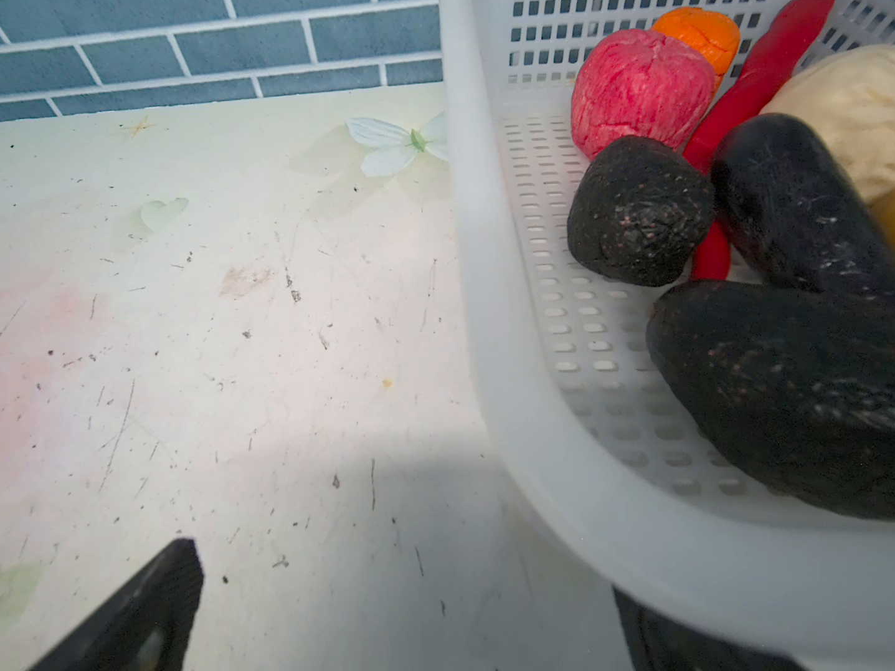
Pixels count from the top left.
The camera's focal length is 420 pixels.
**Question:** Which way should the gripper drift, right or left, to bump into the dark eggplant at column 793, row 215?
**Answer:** right

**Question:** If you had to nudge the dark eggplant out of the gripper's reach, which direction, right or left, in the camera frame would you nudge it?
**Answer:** right

